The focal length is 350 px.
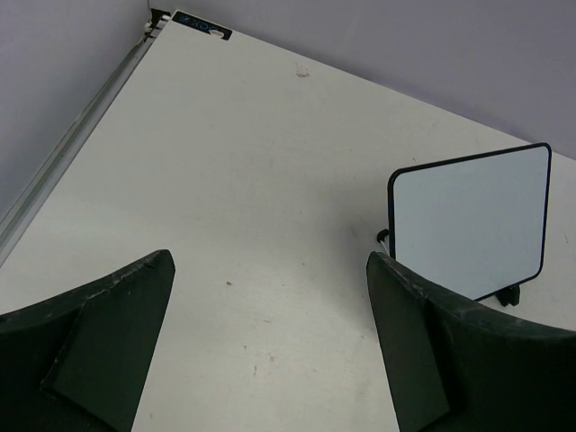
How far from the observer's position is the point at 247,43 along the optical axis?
67.4 centimetres

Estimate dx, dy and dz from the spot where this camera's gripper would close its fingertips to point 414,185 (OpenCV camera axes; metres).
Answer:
(0.162, -0.056, 0.265)

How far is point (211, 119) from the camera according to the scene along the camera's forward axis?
56.7 cm

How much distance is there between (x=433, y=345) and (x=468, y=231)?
436 mm

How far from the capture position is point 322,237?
515 mm

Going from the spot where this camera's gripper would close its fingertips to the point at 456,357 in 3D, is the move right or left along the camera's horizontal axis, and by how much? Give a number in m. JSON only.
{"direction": "right", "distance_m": 0.042}

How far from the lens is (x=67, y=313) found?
0.265ft

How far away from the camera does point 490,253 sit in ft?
1.603

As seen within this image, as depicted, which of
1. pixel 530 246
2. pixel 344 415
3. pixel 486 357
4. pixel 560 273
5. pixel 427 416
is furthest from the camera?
pixel 560 273

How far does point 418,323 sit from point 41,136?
0.536 metres

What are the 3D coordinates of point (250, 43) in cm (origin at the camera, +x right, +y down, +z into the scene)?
(-5.9, -33.8, 67.7)

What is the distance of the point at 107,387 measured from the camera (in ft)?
0.315

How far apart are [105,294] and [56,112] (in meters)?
0.498

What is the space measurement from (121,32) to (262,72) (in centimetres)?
24.8

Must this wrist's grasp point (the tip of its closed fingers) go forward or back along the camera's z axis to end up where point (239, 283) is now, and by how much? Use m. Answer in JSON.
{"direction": "forward", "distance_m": 0.303}

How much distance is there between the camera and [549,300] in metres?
0.562

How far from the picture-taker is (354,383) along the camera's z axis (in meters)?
0.428

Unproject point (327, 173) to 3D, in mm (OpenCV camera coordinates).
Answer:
(74, -75, 573)

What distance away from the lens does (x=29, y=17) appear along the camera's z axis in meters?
0.387

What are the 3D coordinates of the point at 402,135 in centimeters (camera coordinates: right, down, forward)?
(22.7, -15.7, 65.9)

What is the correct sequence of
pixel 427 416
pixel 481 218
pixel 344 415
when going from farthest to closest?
pixel 481 218, pixel 344 415, pixel 427 416

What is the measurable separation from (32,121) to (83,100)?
0.115 meters

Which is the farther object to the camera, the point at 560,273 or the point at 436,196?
the point at 560,273

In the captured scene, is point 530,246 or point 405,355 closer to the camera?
point 405,355

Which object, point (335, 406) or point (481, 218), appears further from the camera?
point (481, 218)

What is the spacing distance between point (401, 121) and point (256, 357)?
50.8 centimetres

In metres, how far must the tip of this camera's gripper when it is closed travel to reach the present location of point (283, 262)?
0.334
